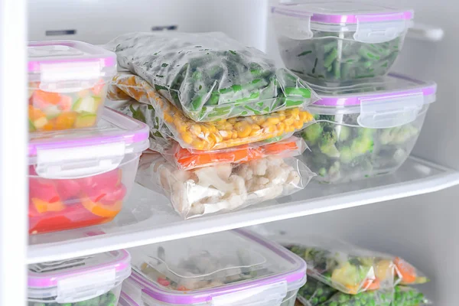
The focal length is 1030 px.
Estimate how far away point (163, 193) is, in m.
1.047
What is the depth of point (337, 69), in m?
1.121
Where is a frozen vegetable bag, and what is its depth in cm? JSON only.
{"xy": [209, 75], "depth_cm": 100.9}
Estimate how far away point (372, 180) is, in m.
1.136
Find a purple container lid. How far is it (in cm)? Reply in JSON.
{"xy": [373, 90], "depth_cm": 113.3}
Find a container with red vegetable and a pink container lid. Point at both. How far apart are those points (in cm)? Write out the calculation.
Container with red vegetable: at (83, 173), depth ≈ 94.0 cm
Pink container lid: at (77, 277), depth ≈ 95.9 cm
Offset across the image ≈ 9.8 cm
Depth offset = 95.9 - 94.0 = 1.9 cm
Distance = √(offset across the image² + depth offset²) = √(9.8² + 1.9²) = 10.0 cm
